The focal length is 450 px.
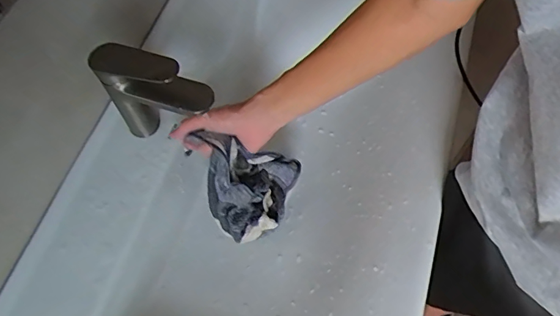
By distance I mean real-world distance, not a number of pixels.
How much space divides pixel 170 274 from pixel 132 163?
0.179m

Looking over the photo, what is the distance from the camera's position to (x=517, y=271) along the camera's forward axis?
425 millimetres

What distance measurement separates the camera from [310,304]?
620mm

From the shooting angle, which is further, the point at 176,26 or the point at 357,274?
the point at 176,26

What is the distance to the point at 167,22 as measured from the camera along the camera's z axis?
0.738m

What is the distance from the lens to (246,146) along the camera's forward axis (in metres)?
0.634

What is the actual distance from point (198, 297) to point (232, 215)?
0.138 metres

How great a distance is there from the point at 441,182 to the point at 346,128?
0.659ft

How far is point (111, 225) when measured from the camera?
60.5 cm

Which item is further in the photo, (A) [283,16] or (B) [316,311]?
(A) [283,16]

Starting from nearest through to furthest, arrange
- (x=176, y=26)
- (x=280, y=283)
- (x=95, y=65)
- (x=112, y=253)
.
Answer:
(x=95, y=65) < (x=112, y=253) < (x=280, y=283) < (x=176, y=26)

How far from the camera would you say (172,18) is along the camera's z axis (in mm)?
747

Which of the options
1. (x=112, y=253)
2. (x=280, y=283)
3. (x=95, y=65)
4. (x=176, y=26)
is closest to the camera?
(x=95, y=65)

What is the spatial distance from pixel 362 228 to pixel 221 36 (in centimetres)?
39.5

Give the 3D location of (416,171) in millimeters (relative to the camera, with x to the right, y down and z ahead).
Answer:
(190, 18, 619)

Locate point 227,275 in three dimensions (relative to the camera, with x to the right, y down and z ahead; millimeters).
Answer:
(-82, 183, 693)

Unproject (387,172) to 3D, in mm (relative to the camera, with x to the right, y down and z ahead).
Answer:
(158, 21, 650)

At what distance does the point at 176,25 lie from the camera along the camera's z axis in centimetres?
74.3

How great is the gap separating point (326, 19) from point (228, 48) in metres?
0.198

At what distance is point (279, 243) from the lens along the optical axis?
703 millimetres

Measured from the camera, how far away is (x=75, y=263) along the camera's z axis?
57.3 cm

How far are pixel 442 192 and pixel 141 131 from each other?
0.429 meters

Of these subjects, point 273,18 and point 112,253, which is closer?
point 112,253
